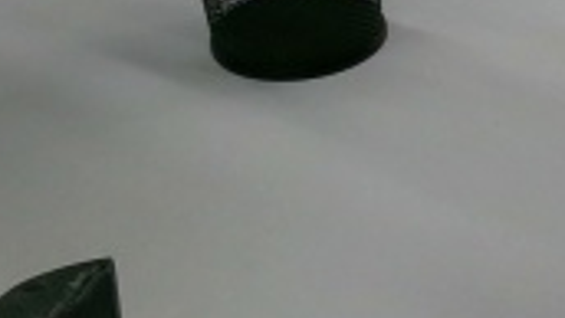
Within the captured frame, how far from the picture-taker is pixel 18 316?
78 mm

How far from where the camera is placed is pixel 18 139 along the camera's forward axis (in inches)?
12.16

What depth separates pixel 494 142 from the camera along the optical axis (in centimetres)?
26.1

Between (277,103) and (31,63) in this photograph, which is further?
(31,63)

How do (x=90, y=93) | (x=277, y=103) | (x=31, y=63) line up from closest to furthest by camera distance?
(x=277, y=103)
(x=90, y=93)
(x=31, y=63)

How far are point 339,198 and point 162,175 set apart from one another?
6.9 centimetres

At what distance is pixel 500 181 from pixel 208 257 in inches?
4.03

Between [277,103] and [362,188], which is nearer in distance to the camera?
[362,188]

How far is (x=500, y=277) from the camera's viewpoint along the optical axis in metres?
0.206

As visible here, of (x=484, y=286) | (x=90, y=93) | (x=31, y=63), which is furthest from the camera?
(x=31, y=63)

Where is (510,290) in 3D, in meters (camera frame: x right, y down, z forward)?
(0.067, 0.038, 0.201)

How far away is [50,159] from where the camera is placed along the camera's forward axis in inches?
11.55

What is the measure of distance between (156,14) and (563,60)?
208 millimetres

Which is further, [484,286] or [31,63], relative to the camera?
[31,63]

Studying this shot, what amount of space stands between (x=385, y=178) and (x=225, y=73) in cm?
10.9

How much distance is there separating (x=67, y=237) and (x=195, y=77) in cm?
10.8

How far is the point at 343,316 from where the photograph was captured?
0.668 feet

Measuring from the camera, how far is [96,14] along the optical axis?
0.401 meters

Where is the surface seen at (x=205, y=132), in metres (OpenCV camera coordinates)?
(-0.029, -0.010, 0.293)

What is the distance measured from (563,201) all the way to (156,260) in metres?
0.135

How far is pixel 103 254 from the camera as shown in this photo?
0.243 metres

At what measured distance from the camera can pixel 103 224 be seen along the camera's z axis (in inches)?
10.01

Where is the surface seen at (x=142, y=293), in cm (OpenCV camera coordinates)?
(-4.2, 4.2, 22.4)
